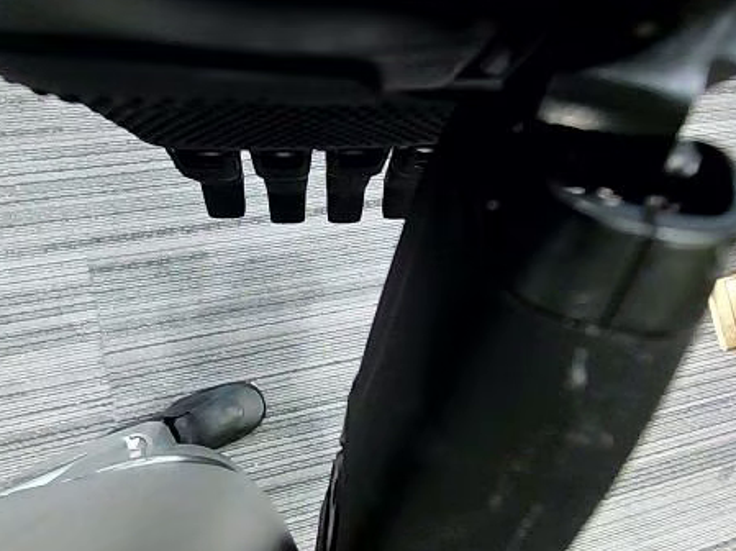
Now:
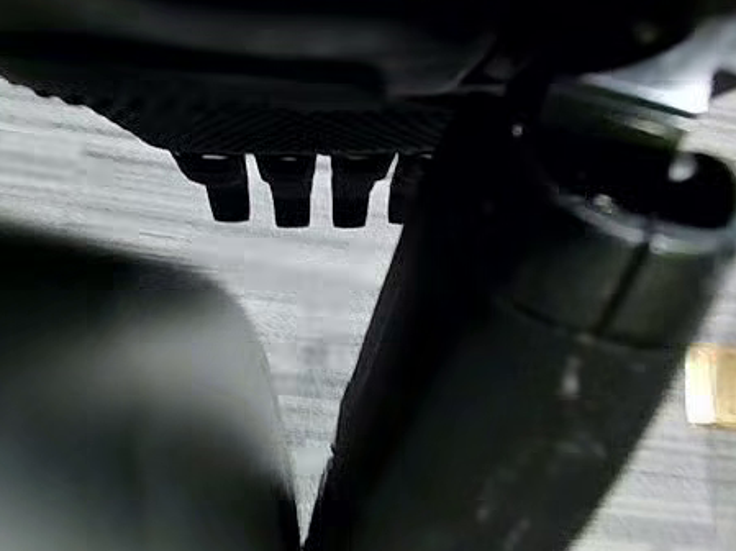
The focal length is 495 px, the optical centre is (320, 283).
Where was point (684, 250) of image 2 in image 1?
on the gripper
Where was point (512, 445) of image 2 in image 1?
on the gripper
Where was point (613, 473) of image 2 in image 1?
on the gripper
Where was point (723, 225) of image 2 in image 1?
on the gripper
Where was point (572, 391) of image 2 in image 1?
on the gripper
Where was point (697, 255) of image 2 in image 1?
on the gripper
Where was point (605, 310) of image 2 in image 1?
on the gripper
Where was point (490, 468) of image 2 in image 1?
on the gripper
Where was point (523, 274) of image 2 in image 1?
on the gripper
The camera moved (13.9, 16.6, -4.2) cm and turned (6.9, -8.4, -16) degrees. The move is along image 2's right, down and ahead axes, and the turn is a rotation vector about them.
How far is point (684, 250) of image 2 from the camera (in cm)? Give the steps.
Match in image 1: it moves with the camera, so can't triangulate
Depth ≈ 3.8 cm
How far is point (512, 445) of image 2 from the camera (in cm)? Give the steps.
Match in image 1: it moves with the camera, so can't triangulate
Depth ≈ 5.0 cm
